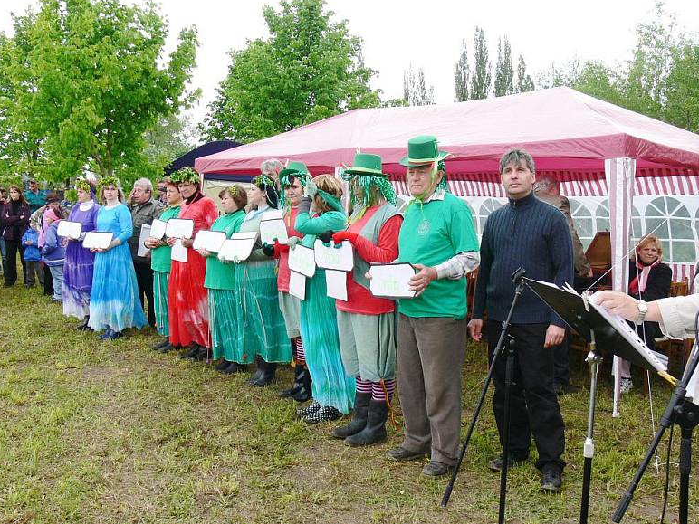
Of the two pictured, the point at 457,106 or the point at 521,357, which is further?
the point at 457,106

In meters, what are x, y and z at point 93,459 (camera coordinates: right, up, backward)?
(-1.61, -1.25, -3.79)

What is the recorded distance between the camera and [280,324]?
5247mm

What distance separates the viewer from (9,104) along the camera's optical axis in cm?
1086

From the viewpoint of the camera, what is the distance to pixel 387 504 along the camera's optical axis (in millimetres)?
3196

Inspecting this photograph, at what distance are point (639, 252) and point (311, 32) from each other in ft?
53.1

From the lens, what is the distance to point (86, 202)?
7.01 m

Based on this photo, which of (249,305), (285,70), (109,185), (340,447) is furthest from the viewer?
(285,70)

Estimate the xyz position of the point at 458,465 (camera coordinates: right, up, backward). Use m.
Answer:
(0.53, -1.00, -2.93)

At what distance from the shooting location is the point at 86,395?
5.02 metres

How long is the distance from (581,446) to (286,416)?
206cm

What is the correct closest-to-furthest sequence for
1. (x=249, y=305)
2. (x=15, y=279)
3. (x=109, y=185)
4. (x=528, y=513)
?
(x=528, y=513)
(x=249, y=305)
(x=109, y=185)
(x=15, y=279)

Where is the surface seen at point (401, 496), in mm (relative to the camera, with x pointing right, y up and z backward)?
(284, -1279, -3270)

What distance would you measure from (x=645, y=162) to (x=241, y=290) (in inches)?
161

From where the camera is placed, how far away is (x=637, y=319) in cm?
203

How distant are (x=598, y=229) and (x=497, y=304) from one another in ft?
17.9

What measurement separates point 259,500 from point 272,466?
42 cm

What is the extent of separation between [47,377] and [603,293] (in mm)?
5127

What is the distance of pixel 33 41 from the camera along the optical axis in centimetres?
984

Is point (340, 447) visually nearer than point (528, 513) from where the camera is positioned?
No

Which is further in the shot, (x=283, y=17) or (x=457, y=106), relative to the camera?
(x=283, y=17)

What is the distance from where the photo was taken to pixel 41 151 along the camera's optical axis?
20841mm

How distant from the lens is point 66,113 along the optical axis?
1008 cm
